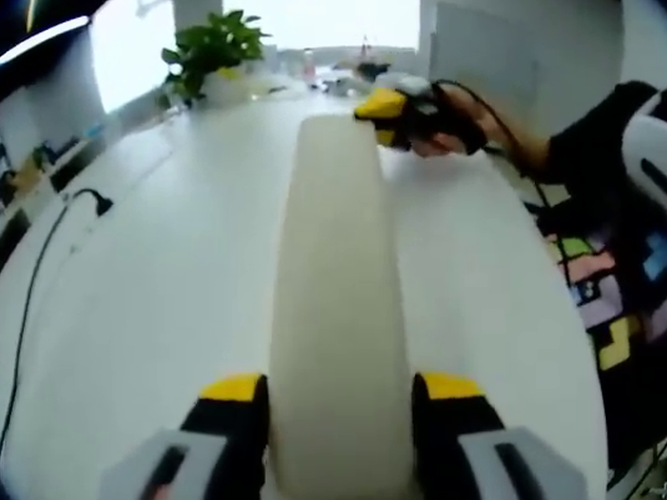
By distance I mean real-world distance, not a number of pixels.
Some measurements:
Measure pixel (491, 94) to pixel (431, 273), straight line.
Answer: about 93.6 inches
Straight-line distance, pixel (197, 332) to pixel (205, 161)?
Answer: about 12.0 inches
How far from the camera would you say pixel (197, 332) is?
Answer: about 6.1 inches
How far does the camera sit from pixel (263, 261)?
Answer: about 7.8 inches
Next, the distance between pixel (433, 250) and pixel (263, 261).
Answer: about 5.2 inches
